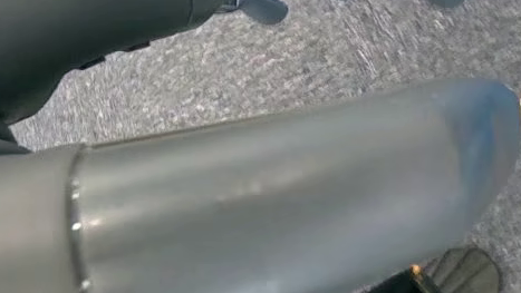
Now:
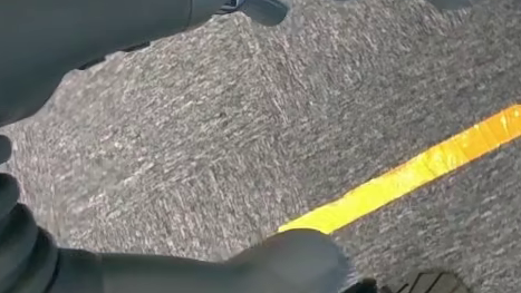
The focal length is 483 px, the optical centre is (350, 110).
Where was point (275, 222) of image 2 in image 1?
hidden
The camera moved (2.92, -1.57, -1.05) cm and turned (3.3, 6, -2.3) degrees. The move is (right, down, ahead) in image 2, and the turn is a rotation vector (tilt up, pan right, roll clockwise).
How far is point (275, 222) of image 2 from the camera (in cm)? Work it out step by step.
Match in image 1: hidden, so can't triangulate
Estimated depth: about 34.1 cm
